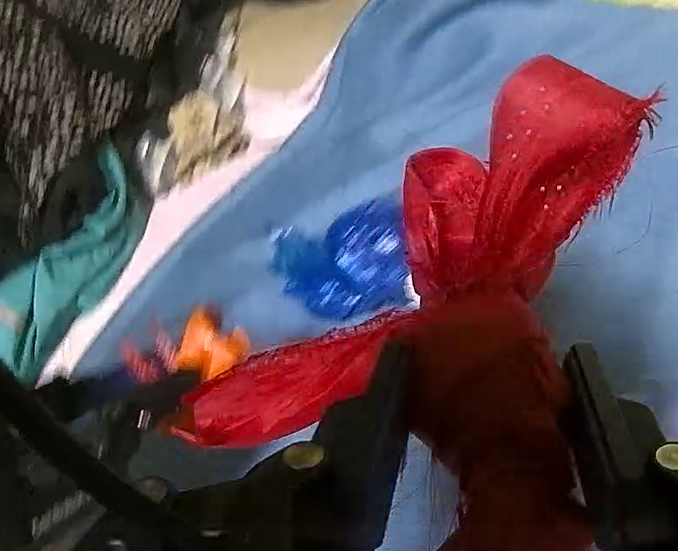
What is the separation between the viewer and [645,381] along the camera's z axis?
0.212 meters

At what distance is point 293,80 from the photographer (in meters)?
0.739

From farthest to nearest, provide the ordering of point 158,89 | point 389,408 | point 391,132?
point 158,89, point 391,132, point 389,408

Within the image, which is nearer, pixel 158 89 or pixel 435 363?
pixel 435 363

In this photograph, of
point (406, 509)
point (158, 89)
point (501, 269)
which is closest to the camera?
point (501, 269)

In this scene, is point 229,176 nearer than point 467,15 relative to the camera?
No

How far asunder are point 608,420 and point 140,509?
0.082m

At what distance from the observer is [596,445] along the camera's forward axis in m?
0.081

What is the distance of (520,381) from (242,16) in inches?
38.45

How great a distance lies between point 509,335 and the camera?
11.9 centimetres

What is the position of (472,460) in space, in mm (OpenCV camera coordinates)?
(26, 39, 105)

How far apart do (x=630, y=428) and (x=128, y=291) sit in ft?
1.900

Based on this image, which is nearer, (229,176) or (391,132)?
(391,132)

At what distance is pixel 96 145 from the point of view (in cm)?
65.0

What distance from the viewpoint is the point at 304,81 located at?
0.717 metres

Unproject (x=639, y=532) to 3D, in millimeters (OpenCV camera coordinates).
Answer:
(41, 40, 63)

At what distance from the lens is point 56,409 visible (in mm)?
240

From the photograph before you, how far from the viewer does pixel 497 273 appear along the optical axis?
0.123 meters

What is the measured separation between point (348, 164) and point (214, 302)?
0.605 ft

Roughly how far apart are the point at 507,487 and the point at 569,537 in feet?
0.057

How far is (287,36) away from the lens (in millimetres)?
814

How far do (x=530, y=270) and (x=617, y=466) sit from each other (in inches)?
2.29

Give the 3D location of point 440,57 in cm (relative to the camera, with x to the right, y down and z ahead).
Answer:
(10.3, -23.5, 53.7)
